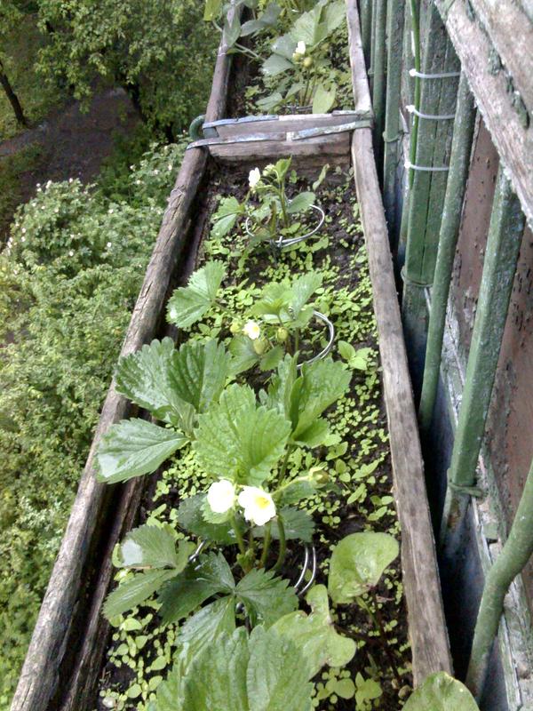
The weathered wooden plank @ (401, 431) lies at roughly 33.0 inches from the camera.
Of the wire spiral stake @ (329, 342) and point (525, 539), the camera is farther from the wire spiral stake @ (329, 342).
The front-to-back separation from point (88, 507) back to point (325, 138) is 16.8 inches.
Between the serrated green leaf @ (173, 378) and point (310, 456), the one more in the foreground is the serrated green leaf @ (173, 378).
